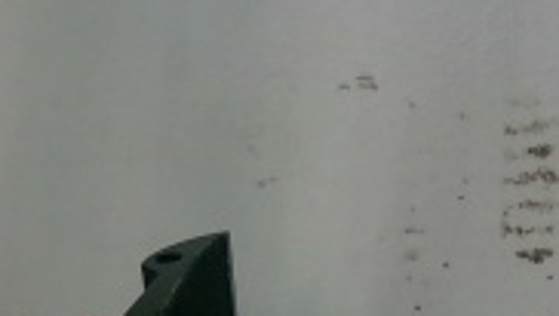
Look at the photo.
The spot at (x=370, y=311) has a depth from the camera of 27 cm.
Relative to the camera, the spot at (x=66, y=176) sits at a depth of 28 cm.
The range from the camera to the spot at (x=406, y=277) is 27 cm.
